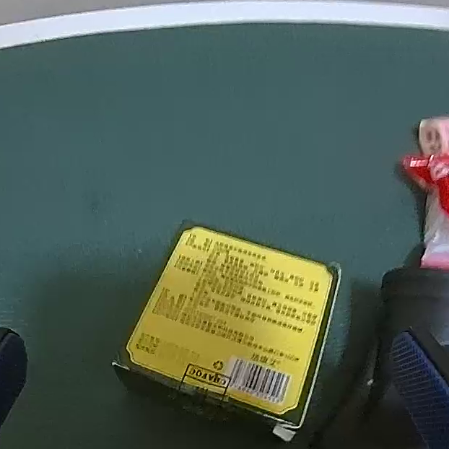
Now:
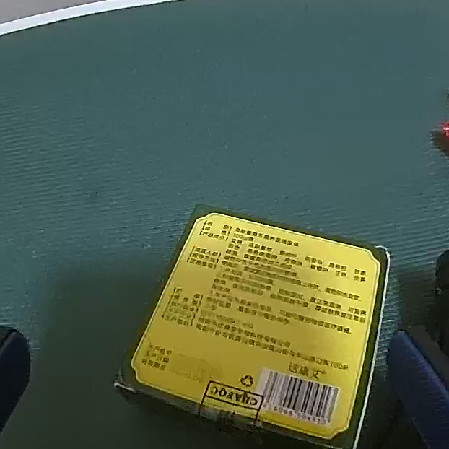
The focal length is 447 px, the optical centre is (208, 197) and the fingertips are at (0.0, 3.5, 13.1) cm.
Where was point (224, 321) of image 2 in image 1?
[203, 318]
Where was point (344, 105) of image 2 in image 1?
[317, 136]
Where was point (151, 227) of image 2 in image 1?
[143, 235]
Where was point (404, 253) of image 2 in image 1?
[357, 269]
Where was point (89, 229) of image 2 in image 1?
[89, 234]
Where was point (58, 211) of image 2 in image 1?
[61, 217]
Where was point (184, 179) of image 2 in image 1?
[173, 194]
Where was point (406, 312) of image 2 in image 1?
[355, 318]
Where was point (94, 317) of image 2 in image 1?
[92, 309]
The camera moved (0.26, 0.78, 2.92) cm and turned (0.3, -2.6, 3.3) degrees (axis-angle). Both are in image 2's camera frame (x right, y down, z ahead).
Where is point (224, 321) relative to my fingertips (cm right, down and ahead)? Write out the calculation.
Match in image 1: (203, 318)
Lens distortion: small
With the camera's turn undone = (203, 318) rotated by (-0.3, 2.6, -3.3) degrees = (230, 320)
Shift in x = 230 - 224 = 6 px, too small to triangulate
Estimated depth ≈ 11.6 cm
Right of the camera = (x - centre x) · depth / focal length = (224 - 208) · 11.6 / 447 = 0.4 cm
Down from the camera = (y - centre y) · depth / focal length = (321 - 197) · 11.6 / 447 = 3.2 cm
Offset = (right, down, depth) - fingertips = (0.4, 3.2, 11.6) - (0.0, 3.5, 13.1) = (0.4, -0.3, -1.5) cm
Is that point where the fingertips would close? yes
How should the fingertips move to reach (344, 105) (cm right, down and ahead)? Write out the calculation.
Match in image 1: (317, 136)
Lens distortion: too large to triangulate
Estimated depth ≈ 19.8 cm
Right of the camera ≈ 6.3 cm
Down from the camera ≈ -4.3 cm
Offset = (right, down, depth) - fingertips = (6.3, -4.3, 19.8) - (0.0, 3.5, 13.1) = (6.3, -7.8, 6.7) cm
Is that point where the fingertips would close? no
